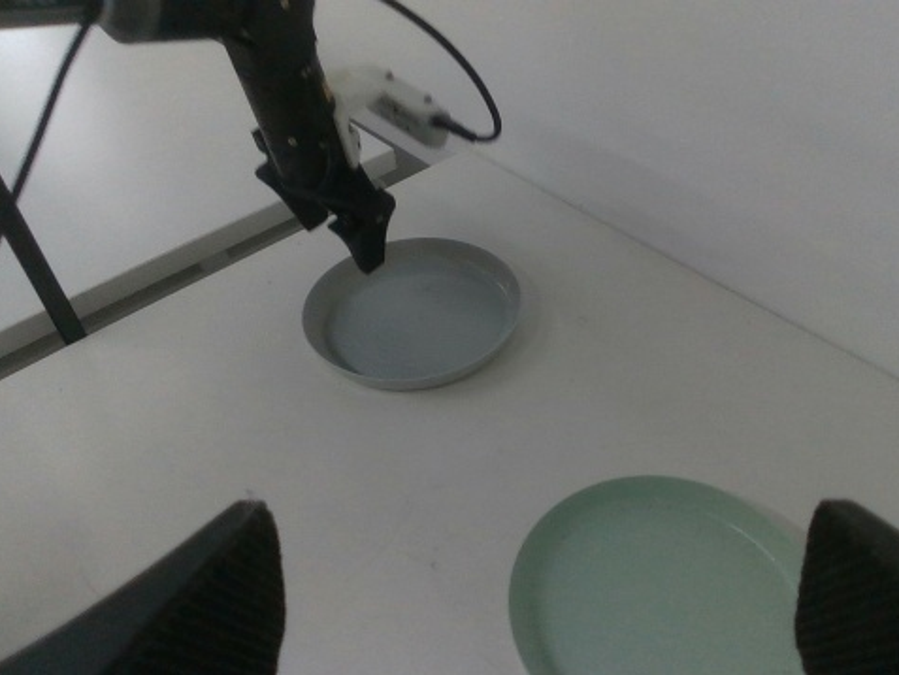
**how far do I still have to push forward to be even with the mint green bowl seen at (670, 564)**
About 35.4 cm along the axis.

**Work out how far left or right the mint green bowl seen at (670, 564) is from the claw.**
9.9 cm to the right, approximately.

